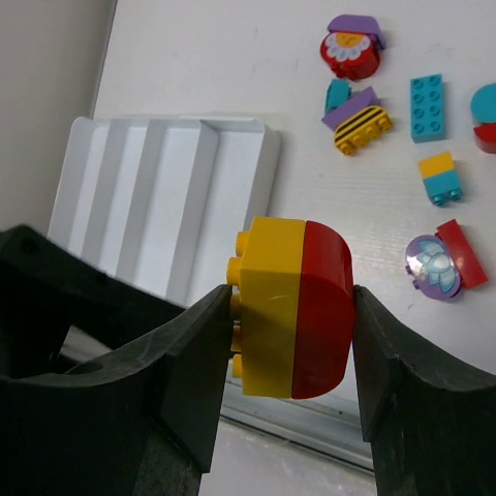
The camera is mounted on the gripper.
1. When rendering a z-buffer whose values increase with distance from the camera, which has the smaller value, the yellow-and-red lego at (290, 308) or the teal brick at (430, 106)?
the yellow-and-red lego
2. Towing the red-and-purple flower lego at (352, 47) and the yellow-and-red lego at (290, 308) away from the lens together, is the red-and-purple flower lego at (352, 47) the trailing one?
no
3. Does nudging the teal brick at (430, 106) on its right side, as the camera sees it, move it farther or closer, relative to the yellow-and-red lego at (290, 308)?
closer
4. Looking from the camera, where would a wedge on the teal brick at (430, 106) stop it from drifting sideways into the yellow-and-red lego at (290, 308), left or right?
left
